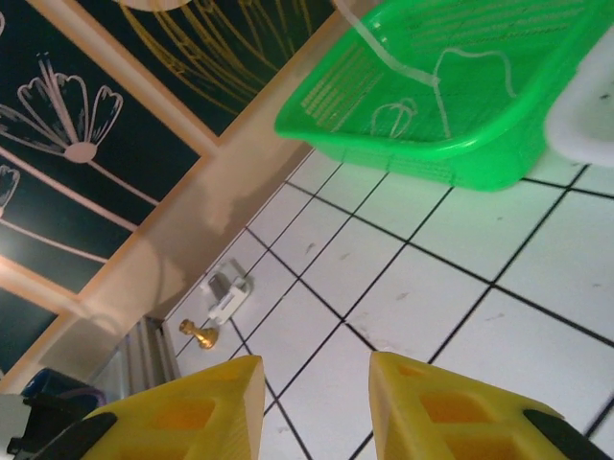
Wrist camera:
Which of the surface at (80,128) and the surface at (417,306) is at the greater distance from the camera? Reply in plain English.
Between the surface at (80,128) and the surface at (417,306), the more distant from the lens is the surface at (80,128).
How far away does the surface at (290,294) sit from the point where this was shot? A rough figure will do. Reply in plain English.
Judging by eye, the surface at (290,294) is 45 cm from the camera.
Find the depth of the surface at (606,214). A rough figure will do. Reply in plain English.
From the lens, the surface at (606,214) is about 27 cm away.
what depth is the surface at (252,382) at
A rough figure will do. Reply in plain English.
From where the picture was taken, the surface at (252,382) is about 8 cm away.
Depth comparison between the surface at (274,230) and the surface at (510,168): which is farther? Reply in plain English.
Of the surface at (274,230) and the surface at (510,168), the one with the larger depth is the surface at (274,230).
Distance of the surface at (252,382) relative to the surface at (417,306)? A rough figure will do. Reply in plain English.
distance from the surface at (417,306) to the surface at (252,382) is roughly 27 cm
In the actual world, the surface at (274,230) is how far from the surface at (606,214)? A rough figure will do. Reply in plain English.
The distance of the surface at (274,230) from the surface at (606,214) is about 39 cm.
